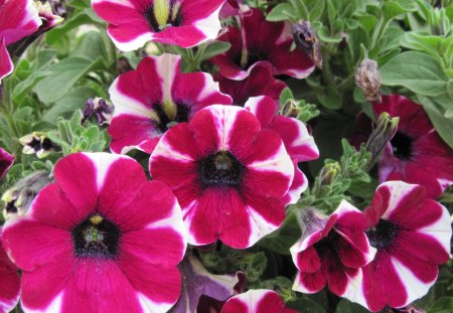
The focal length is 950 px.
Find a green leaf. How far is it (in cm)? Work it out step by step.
Location: (415, 73)
Endpoints: (384, 65), (446, 82)
Span in pixels = √((446 − 384)² + (82 − 65)²) = 64 px
Real span ≈ 3.3 cm
Depth = focal length × real span / span in pixels = 950 × 3.3 / 64 = 49.0 cm
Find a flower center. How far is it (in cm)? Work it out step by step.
Location: (96, 238)
Endpoints: (72, 239), (119, 237)
Span in pixels = √((119 − 72)² + (239 − 237)²) = 47 px
Real span ≈ 2.0 cm
Depth = focal length × real span / span in pixels = 950 × 2.0 / 47 = 40.4 cm
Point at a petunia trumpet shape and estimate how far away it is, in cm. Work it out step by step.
Location: (225, 175)
Endpoints: (187, 123), (267, 233)
Span in pixels = √((267 − 187)² + (233 − 123)²) = 136 px
Real span ≈ 5.8 cm
Depth = focal length × real span / span in pixels = 950 × 5.8 / 136 = 40.5 cm
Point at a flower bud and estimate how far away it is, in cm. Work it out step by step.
Location: (382, 135)
Endpoints: (370, 161), (391, 117)
Span in pixels = √((391 − 370)² + (161 − 117)²) = 49 px
Real span ≈ 2.4 cm
Depth = focal length × real span / span in pixels = 950 × 2.4 / 49 = 46.5 cm
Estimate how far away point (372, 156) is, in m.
0.48
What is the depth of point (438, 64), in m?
0.50
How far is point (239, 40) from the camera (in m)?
0.51
